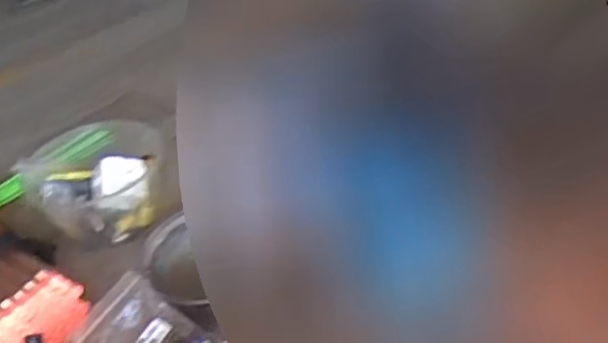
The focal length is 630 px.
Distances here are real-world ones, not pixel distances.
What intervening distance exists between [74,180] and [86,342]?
0.258 metres

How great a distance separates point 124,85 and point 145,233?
0.348 metres

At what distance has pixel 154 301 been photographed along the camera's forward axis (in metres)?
0.613

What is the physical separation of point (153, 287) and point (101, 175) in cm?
18.9

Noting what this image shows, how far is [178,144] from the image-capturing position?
0.910 meters

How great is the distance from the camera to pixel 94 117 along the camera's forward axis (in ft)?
3.490

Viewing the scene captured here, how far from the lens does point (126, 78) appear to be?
1020 millimetres

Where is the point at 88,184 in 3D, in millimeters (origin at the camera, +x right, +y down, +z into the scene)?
(-264, 16, 781)

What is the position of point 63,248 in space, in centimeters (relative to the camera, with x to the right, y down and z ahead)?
(-28.0, 8.9, 74.7)

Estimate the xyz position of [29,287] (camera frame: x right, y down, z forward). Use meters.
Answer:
(-0.263, 0.111, 0.616)

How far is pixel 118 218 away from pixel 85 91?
377mm

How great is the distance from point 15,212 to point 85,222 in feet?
0.322

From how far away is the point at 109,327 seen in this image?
1.969 feet

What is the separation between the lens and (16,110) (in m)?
1.084

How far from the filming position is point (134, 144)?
916mm

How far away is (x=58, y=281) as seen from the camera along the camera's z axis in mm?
621

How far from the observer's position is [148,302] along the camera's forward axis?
0.614 m
